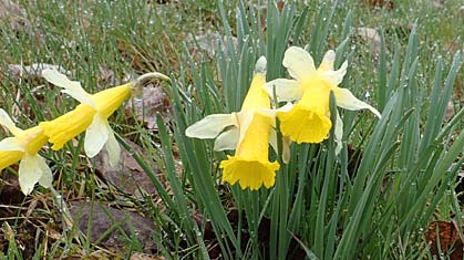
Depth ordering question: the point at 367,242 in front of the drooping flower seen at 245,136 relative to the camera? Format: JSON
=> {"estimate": false}
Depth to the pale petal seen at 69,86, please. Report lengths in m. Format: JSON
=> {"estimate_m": 0.400}
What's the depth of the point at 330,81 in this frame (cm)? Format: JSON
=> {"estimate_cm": 38.5}
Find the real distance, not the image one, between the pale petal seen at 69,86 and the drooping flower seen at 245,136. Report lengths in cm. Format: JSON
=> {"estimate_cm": 8.9}
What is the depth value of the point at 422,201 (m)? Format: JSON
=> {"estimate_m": 0.457}
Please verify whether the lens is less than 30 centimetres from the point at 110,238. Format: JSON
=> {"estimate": false}
